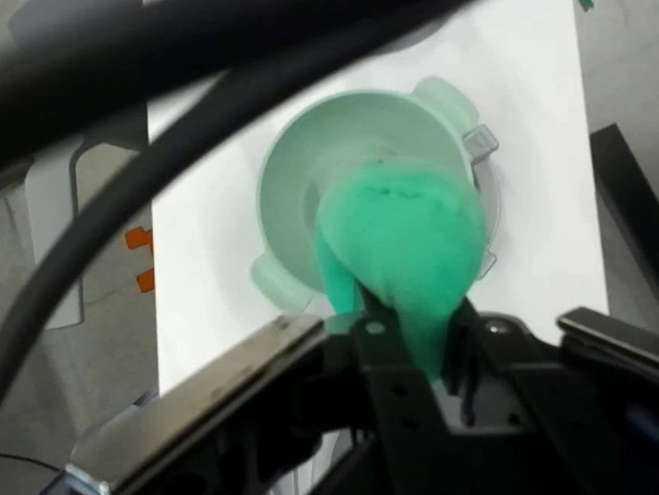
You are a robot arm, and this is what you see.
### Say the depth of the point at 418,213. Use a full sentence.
Seen from the camera, the point at 418,213 lies at a depth of 14.6 centimeters.

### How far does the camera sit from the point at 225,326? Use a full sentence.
In this image, the depth of the point at 225,326 is roughly 39.5 centimeters.

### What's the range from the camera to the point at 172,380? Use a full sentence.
The point at 172,380 lies at roughly 39.8 centimeters from the camera.

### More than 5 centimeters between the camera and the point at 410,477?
Yes.

